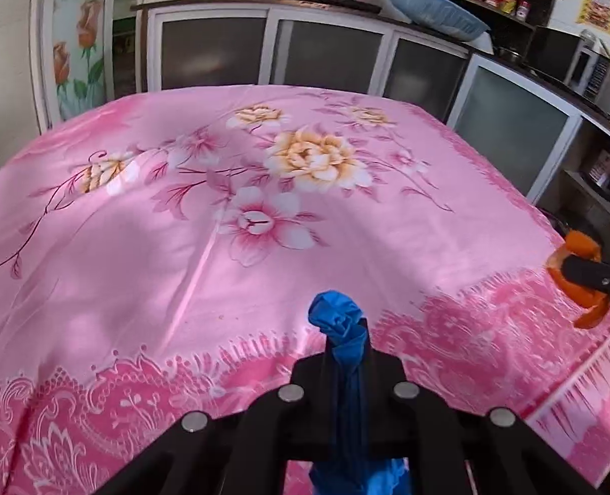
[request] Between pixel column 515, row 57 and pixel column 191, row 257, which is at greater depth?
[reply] pixel column 515, row 57
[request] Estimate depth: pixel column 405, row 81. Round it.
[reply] roughly 120 centimetres
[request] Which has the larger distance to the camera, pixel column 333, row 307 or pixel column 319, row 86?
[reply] pixel column 319, row 86
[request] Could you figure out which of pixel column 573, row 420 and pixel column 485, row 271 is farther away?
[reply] pixel column 485, row 271
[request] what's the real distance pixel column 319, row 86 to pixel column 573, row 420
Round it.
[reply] roughly 125 centimetres
